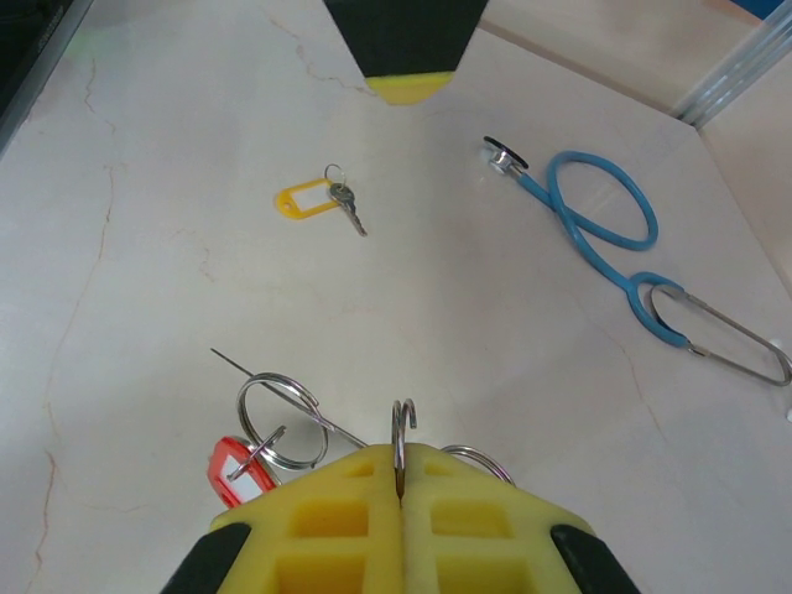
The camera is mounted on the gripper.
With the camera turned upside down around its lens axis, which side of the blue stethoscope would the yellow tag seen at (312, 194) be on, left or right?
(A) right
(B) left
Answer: A
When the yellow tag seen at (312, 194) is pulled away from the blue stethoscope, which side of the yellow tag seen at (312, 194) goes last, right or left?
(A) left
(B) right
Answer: B
